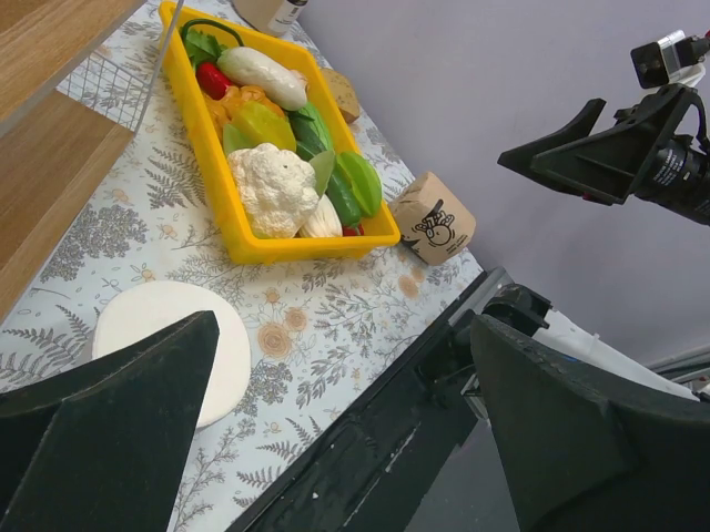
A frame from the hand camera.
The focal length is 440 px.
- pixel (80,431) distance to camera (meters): 0.074
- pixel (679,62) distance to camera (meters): 0.375
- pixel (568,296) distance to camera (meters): 0.810
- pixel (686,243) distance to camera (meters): 0.676
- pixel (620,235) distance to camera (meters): 0.727
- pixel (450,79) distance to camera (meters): 0.791
